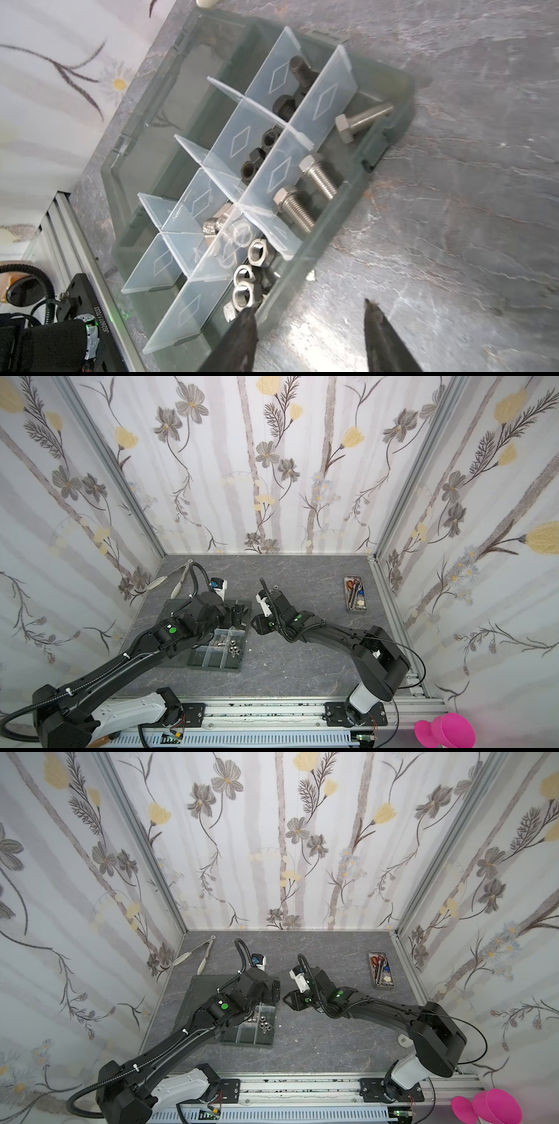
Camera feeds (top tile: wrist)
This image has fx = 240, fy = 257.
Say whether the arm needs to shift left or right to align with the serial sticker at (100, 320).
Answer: left
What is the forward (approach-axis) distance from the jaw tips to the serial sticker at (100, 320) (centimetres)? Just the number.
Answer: 15.2
